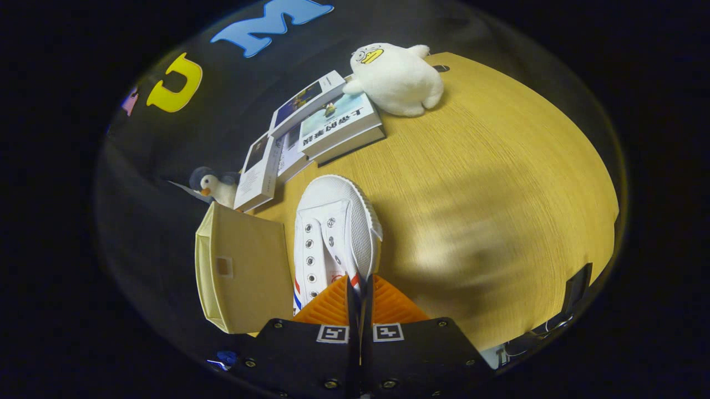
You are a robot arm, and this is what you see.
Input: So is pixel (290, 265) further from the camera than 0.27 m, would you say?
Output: Yes.
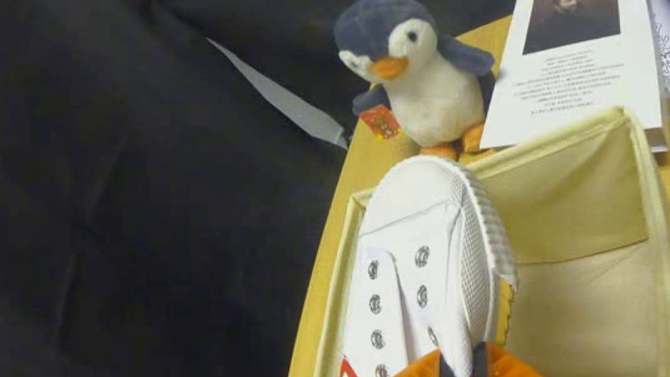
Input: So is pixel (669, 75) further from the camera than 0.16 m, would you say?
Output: Yes.
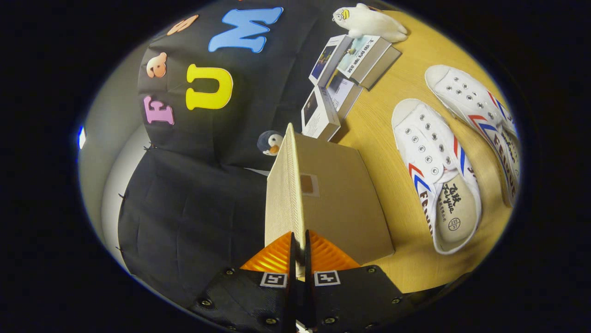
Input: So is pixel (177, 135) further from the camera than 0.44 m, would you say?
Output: Yes.
